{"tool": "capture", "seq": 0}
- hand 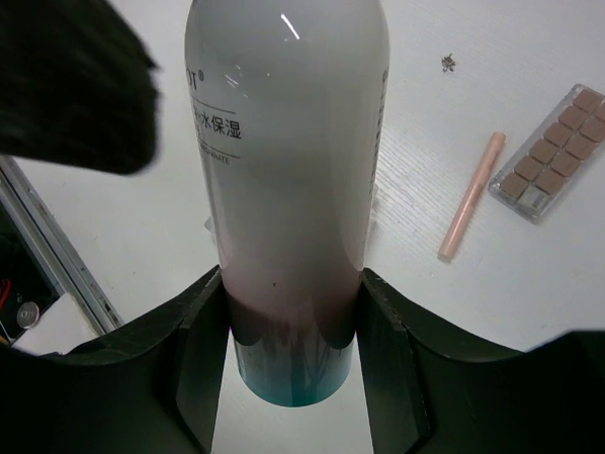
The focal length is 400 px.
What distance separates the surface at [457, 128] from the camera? Its depth is about 39.3 cm.
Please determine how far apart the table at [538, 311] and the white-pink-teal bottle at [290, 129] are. approx 33.8 cm
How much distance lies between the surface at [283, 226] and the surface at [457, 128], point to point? About 35.2 cm apart.
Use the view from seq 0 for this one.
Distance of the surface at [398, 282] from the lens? That's 36.8 cm.
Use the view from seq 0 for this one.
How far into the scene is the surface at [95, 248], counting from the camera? Its depth is about 45.2 cm.
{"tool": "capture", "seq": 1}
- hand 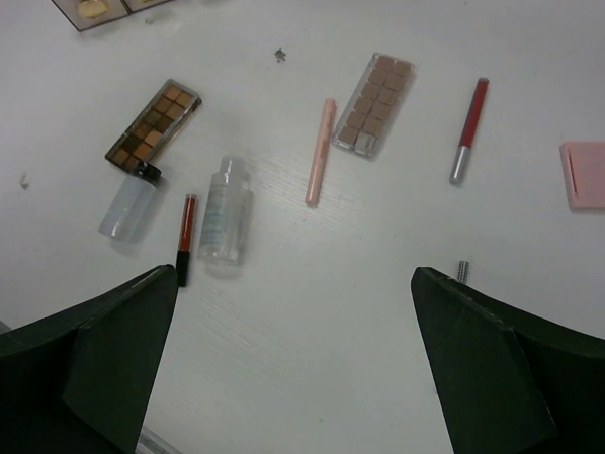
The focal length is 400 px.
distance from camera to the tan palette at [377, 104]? It's roughly 45.2 cm from the lens.
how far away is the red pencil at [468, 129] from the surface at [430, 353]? 36.3 cm or so.
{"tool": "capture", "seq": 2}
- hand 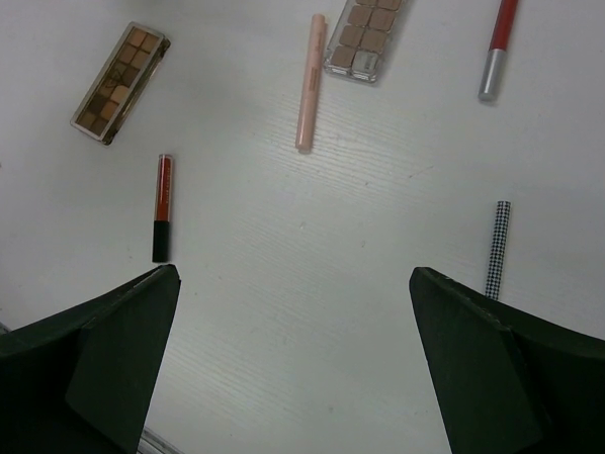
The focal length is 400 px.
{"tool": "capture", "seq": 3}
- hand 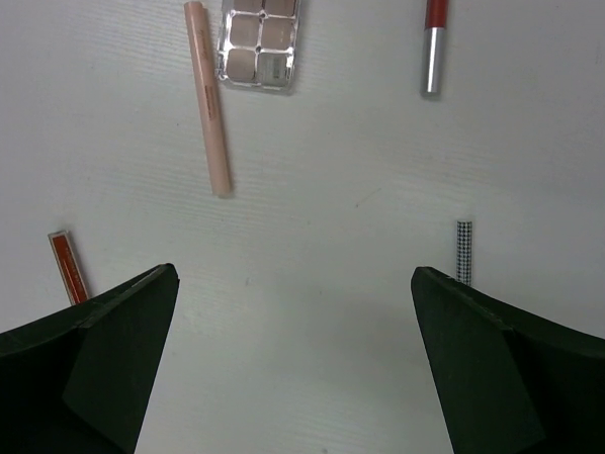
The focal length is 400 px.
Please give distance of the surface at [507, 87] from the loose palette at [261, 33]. They're about 16.3 cm apart.
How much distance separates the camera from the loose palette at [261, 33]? Looks like 25.9 cm.
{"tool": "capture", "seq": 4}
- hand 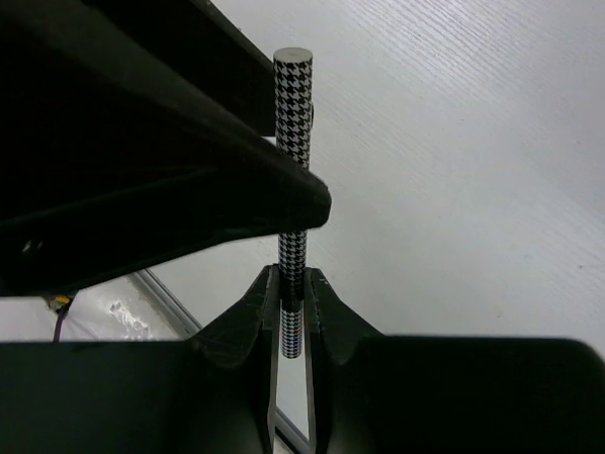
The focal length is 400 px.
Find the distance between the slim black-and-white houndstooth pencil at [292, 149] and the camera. It's 10.6 cm away.
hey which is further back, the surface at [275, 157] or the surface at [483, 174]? The farther one is the surface at [483, 174].
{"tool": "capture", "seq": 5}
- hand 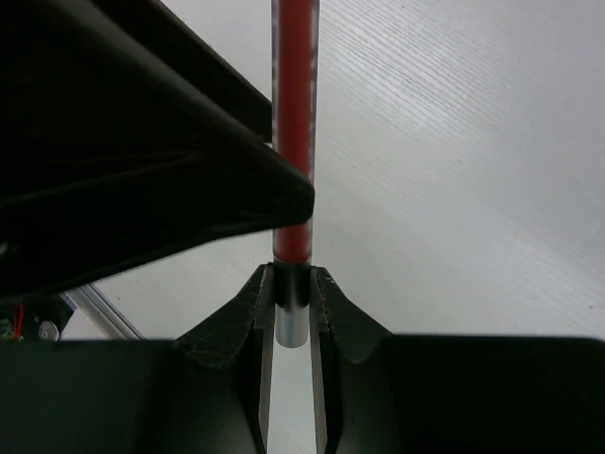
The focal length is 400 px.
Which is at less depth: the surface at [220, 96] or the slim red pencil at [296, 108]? The slim red pencil at [296, 108] is the nearer one.
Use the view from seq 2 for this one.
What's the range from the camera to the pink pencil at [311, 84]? About 35.3 cm.
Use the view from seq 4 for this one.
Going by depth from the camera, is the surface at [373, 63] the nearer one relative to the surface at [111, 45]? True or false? False.
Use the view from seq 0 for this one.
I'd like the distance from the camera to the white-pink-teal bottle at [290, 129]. Roughly 7.8 cm.
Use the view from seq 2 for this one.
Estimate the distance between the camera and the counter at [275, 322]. Close to 33.0 cm.
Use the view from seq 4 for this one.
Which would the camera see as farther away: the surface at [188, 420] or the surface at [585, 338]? The surface at [585, 338], it's more distant.
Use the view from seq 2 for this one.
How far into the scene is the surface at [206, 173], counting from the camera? 37.0 cm or so.
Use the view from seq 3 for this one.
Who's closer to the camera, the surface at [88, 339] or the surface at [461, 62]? It looks like the surface at [88, 339] is nearer.
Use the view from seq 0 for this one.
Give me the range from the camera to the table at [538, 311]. That's 33.6 cm.
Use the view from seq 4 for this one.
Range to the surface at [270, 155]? Maybe 9.2 cm.
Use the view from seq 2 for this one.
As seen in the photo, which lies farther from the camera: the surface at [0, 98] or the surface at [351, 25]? The surface at [0, 98] is further.
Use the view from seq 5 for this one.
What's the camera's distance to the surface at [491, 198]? Depth: 30.3 cm.
